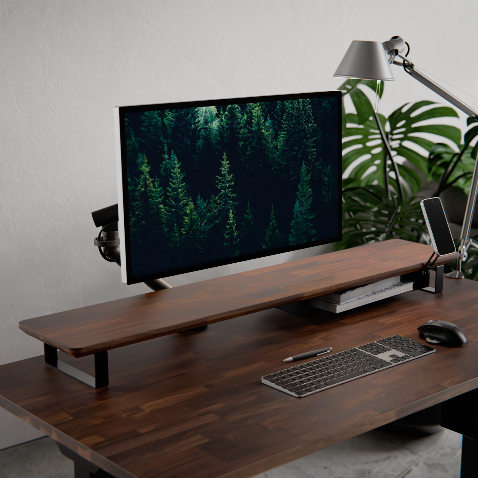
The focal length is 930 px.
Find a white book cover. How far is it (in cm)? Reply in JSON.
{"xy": [363, 298], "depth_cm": 224.7}
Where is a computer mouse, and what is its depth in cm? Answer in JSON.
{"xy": [441, 333], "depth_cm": 203.4}
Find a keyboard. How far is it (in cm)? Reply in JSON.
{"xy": [345, 365], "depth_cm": 192.2}
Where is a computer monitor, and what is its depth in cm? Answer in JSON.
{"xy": [225, 180], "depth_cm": 202.9}
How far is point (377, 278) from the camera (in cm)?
222.5
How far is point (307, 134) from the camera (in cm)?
216.8
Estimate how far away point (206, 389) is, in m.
1.841
